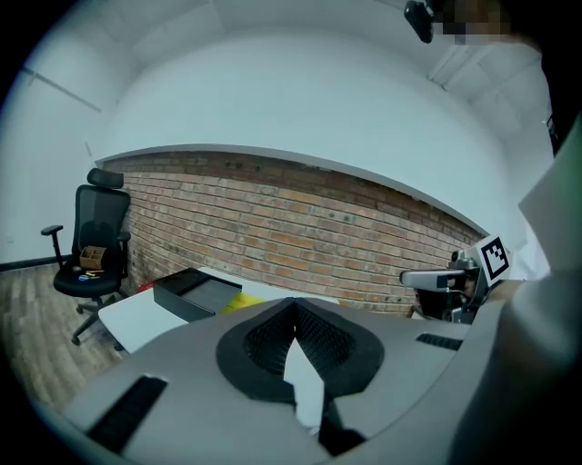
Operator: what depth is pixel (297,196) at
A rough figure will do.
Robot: It's 713 mm away.
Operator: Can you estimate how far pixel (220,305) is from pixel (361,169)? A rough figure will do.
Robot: ~777 mm
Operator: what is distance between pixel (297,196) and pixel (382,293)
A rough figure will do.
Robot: Estimated: 764 mm.
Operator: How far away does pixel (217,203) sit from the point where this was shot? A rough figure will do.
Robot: I'd say 728 mm.
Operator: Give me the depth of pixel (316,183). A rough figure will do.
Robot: The camera is 708 mm from pixel (316,183).
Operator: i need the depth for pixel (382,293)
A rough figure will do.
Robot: 701 mm.
